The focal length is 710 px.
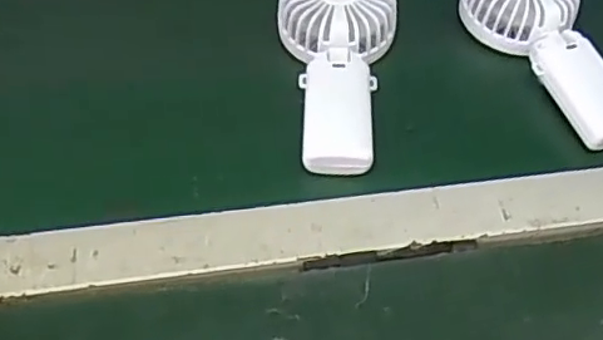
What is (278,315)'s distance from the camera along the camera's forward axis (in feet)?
1.308

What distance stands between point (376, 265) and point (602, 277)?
133 millimetres

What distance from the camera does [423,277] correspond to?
0.415 meters

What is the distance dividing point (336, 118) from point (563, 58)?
171 millimetres

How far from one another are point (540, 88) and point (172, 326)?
1.015 feet

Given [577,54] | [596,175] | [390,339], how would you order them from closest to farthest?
[390,339] → [596,175] → [577,54]

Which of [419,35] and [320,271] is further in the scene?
[419,35]

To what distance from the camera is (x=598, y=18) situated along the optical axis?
593mm

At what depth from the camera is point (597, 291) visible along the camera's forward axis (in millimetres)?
409

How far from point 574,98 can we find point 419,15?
141 mm

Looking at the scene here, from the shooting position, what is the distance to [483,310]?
1.326ft

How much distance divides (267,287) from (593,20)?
1.249 ft

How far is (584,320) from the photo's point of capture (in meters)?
0.398

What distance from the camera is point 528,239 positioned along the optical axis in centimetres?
43.1

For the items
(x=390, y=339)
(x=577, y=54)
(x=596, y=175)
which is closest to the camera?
(x=390, y=339)

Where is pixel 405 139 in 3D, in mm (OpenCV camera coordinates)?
(71, -21, 483)

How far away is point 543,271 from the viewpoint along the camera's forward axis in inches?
16.42

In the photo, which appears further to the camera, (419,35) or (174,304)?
(419,35)

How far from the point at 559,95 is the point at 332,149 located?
0.551ft

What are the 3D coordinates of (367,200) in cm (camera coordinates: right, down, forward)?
(4.1, 1.8, 43.4)

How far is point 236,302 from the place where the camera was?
1.317 ft

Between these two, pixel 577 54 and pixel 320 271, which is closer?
pixel 320 271

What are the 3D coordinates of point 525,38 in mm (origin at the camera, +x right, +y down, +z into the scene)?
(166, -97, 515)
